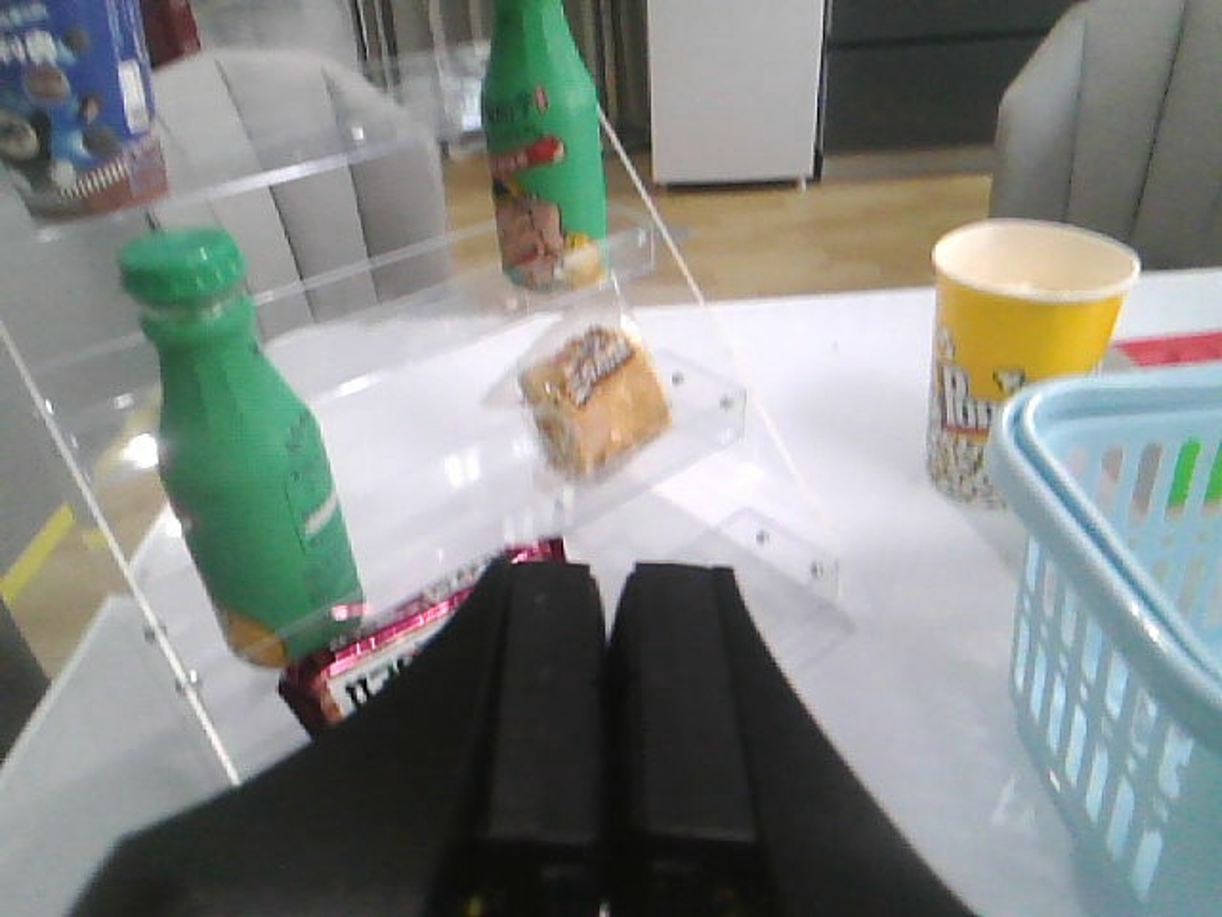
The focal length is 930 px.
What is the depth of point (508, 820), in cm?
7.2
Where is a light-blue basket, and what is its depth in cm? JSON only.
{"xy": [1104, 463], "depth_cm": 45.5}
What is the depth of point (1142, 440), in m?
0.450
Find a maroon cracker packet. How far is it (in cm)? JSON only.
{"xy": [333, 682], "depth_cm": 39.8}
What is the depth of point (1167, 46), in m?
1.524
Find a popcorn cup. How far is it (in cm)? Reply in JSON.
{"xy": [1020, 325], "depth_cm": 56.3}
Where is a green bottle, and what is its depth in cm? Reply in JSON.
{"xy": [243, 463], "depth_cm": 37.7}
